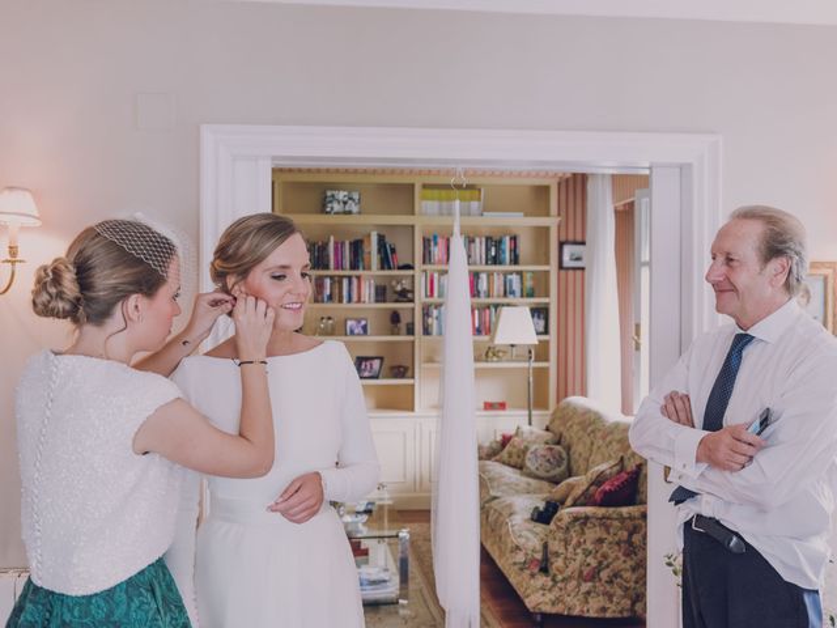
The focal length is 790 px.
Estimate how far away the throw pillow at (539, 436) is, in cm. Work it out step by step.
Opposite edges: (515, 431), (558, 441)
Real size ≈ 30.8 cm
Size in the image = √((558 - 515)² + (441 - 431)²) = 44 px
Distance = focal length × real size / size in the image = 790 × 30.8 / 44 = 553.0 cm
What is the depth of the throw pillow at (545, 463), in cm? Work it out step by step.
Opposite edges: (523, 466), (569, 466)
Real size ≈ 30.2 cm
Size in the image = 569 - 523 = 46 px
Distance = focal length × real size / size in the image = 790 × 30.2 / 46 = 518.7 cm
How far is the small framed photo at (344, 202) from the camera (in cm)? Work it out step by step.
Opposite edges: (322, 202), (361, 202)
Real size ≈ 30.5 cm
Size in the image = 361 - 322 = 39 px
Distance = focal length × real size / size in the image = 790 × 30.5 / 39 = 617.8 cm
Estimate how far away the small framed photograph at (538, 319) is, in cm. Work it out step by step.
Opposite edges: (539, 306), (541, 335)
Real size ≈ 24.0 cm
Size in the image = √((541 - 539)² + (335 - 306)²) = 29 px
Distance = focal length × real size / size in the image = 790 × 24.0 / 29 = 653.8 cm
